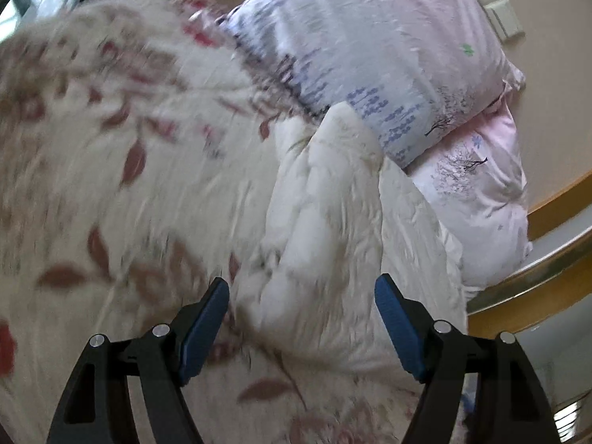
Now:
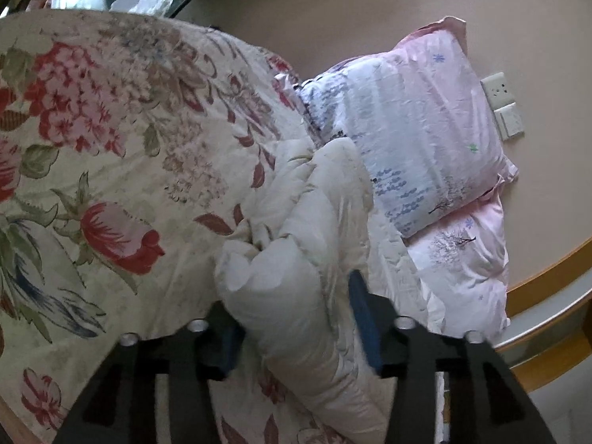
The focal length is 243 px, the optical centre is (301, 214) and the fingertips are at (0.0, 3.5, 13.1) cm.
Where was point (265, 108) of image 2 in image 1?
[162, 61]
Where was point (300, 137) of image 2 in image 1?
[227, 77]
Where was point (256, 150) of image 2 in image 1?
[132, 125]
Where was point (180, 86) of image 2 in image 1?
[19, 102]
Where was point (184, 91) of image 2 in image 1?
[24, 104]
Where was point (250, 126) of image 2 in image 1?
[129, 95]
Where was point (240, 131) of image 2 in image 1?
[106, 110]
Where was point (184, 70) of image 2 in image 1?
[23, 79]
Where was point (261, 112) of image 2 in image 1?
[153, 67]
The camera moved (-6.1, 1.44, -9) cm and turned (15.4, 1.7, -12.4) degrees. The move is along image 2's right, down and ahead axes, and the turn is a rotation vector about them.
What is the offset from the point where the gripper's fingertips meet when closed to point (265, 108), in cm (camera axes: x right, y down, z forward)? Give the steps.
Same point in image 1: (162, 61)
Lens distortion: too large to triangulate
Estimated depth ≈ 28.9 cm
Right of the camera ≈ -4.6 cm
Down from the camera ≈ -13.6 cm
From the fingertips = (right, down, depth) − fingertips = (-4.6, -13.6, 28.9) − (0.0, 3.5, 13.1) = (-4.6, -17.1, 15.8) cm
Between the fingers? no
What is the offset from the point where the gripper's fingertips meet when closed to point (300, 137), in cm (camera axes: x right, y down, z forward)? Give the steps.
Same point in image 1: (227, 77)
Lens distortion: too large to triangulate
Estimated depth ≈ 35.2 cm
Right of the camera ≈ -0.1 cm
Down from the camera ≈ -11.6 cm
From the fingertips = (right, down, depth) − fingertips = (-0.1, -11.6, 35.2) − (0.0, 3.5, 13.1) = (-0.1, -15.1, 22.1) cm
Between the fingers? no
